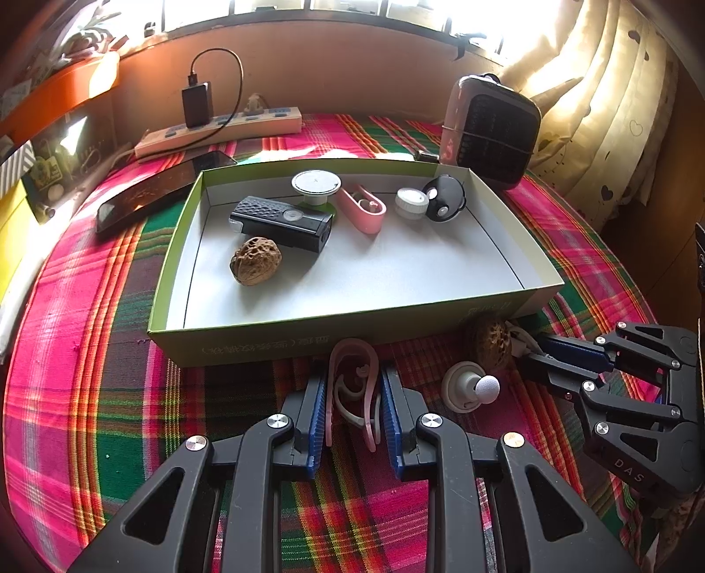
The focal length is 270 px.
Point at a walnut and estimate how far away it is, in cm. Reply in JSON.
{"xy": [254, 259], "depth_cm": 13.8}
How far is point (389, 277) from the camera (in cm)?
17.1
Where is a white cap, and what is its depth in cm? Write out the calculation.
Location: (410, 201)
Edge pixels: (394, 198), (426, 209)
Span in pixels = √((426 - 394)² + (209 - 198)²) = 34 px
Actual span ≈ 2.6 cm
Distance from the camera = focal length · actual span / span in pixels = 270 · 2.6 / 34 = 20.6 cm
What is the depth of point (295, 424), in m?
0.078
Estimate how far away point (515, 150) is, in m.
0.237
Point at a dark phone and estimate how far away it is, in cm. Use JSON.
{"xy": [153, 199], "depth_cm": 18.8}
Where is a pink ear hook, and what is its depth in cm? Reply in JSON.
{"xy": [352, 378], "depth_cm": 12.4}
